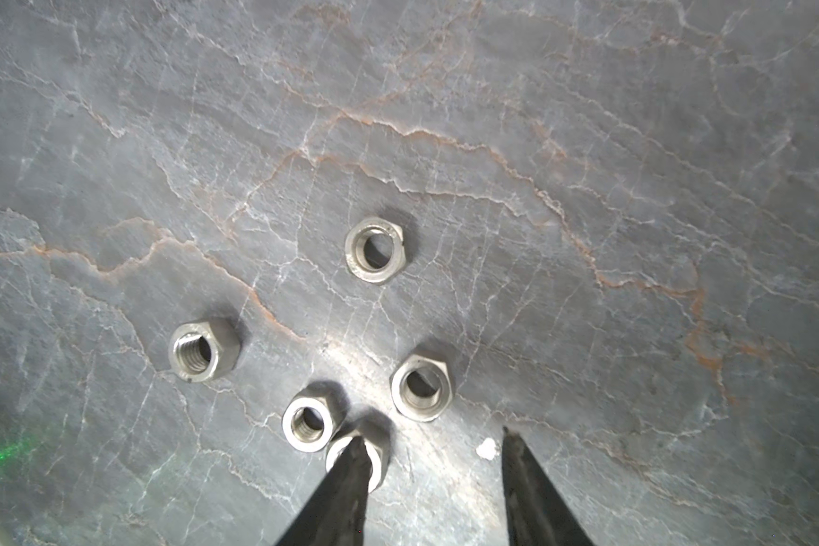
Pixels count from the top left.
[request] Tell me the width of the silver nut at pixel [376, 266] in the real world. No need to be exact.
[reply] 0.02 m.
